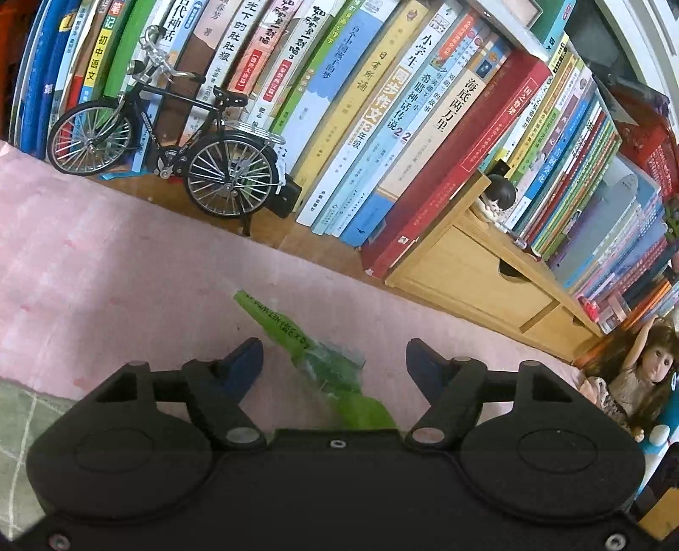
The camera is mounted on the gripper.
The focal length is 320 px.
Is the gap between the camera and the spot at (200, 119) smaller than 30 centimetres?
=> yes
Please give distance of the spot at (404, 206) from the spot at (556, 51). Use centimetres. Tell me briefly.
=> About 22.5 centimetres.
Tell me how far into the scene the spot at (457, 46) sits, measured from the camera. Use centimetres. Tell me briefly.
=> 17.8 centimetres from the camera.
